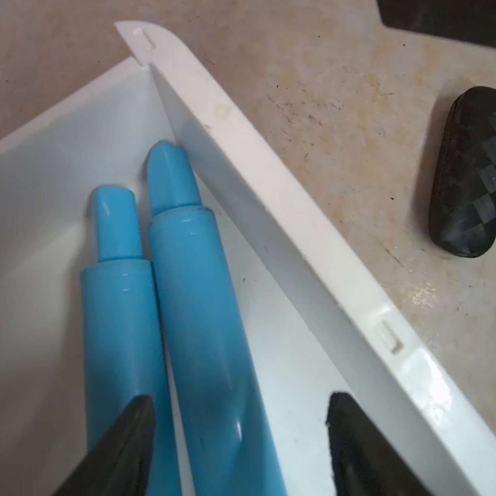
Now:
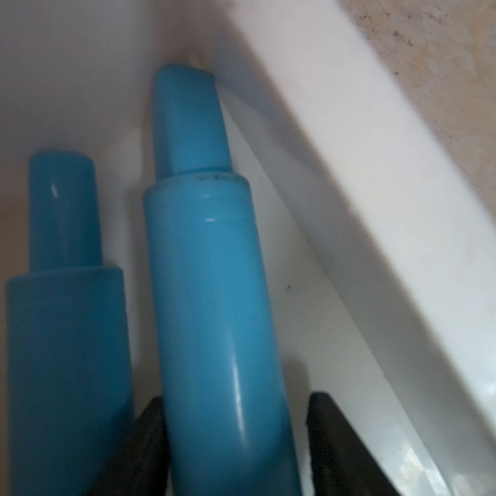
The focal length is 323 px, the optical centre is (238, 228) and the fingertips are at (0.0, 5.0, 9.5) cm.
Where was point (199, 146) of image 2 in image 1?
[182, 191]
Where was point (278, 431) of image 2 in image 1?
[247, 369]
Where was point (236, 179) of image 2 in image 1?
[205, 209]
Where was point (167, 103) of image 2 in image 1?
[163, 165]
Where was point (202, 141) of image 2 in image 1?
[183, 188]
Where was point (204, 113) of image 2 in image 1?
[182, 171]
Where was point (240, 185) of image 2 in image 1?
[208, 213]
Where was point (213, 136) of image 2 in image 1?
[189, 185]
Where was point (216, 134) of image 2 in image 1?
[190, 184]
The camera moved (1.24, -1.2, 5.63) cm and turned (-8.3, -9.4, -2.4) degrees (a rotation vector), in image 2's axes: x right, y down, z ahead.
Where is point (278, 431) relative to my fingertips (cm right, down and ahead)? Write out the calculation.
In image 1: (247, 369)
Lens distortion: small
Without the rotation = (247, 369) rotated by (8.3, 9.4, 2.4) degrees = (294, 319)
Shift in y = 319 - 431 = -112 px
Pixels from centre = 319 - 228 = 91 px
Depth = (focal length * move down - pixels from centre * move ahead) / shift = (323 * (-1.2) - 91 * 5.63) / (-112) = (-387.6 - 512.33) / (-112) = -899.93 / (-112) = 8.0 cm
Right of the camera: about 1.0 cm
Down from the camera: about 4.7 cm
From the fingertips = (right, down, depth) - fingertips = (1.0, 4.7, 8.0) - (0.0, 5.0, 9.5) = (1.0, -0.3, -1.5) cm
Between the fingers? yes
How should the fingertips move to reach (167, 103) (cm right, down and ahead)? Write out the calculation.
In image 1: (163, 165)
Lens distortion: small
Without the rotation = (163, 165) rotated by (8.3, 9.4, 2.4) degrees = (219, 115)
Shift in x = 219 - 167 = 52 px
Pixels from centre = 219 - 238 = -19 px
Depth = (focal length * move right - pixels from centre * move ahead) / shift = (323 * 1.24 - (-19) * 5.63) / 52 = (400.52 - (-106.97)) / 52 = 507.49 / 52 = 9.8 cm
Right of the camera: about -2.2 cm
Down from the camera: about -3.6 cm
From the fingertips = (right, down, depth) - fingertips = (-2.2, -3.6, 9.8) - (0.0, 5.0, 9.5) = (-2.2, -8.6, 0.3) cm
Between the fingers? no
